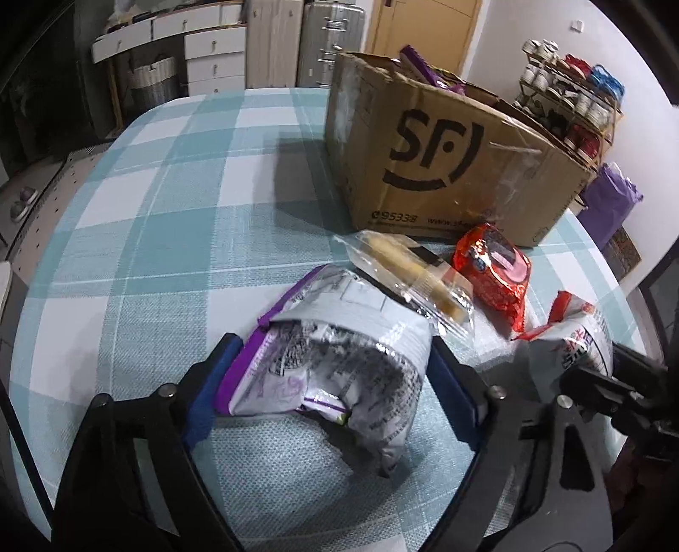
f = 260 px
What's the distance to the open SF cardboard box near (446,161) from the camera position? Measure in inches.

I'd estimate 5.0 in.

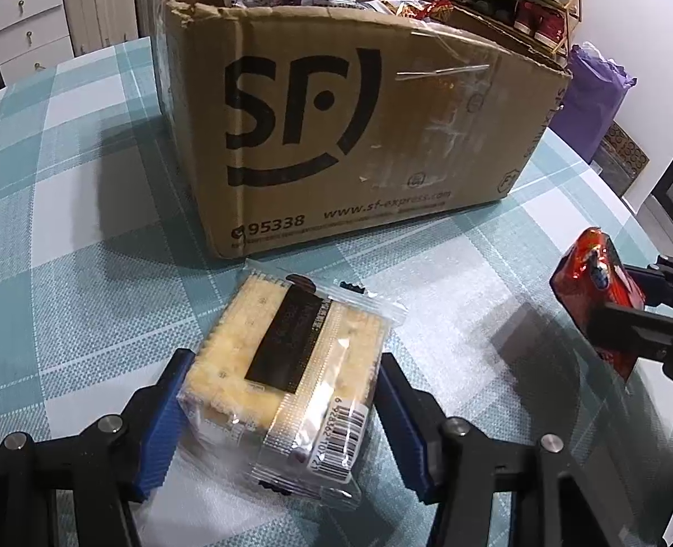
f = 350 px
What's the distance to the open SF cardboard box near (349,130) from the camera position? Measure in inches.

I'd estimate 4.4 in.

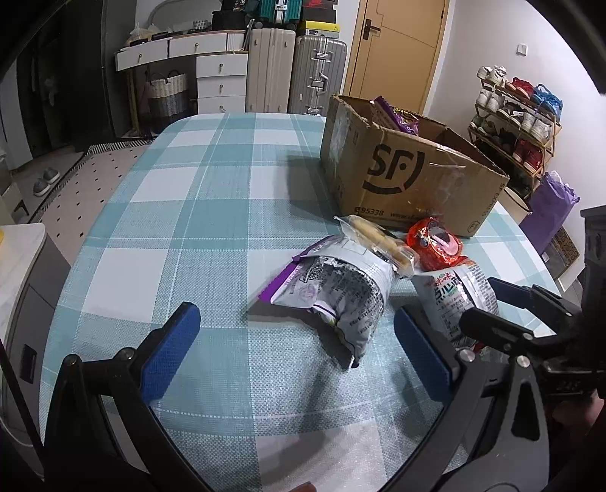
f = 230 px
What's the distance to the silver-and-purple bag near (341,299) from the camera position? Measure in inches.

I'd estimate 5.8 in.

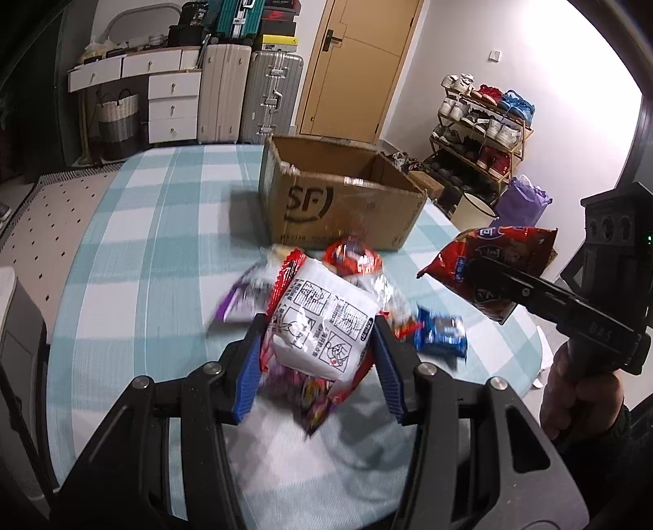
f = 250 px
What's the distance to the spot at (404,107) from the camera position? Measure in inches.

I'd estimate 84.1 in.

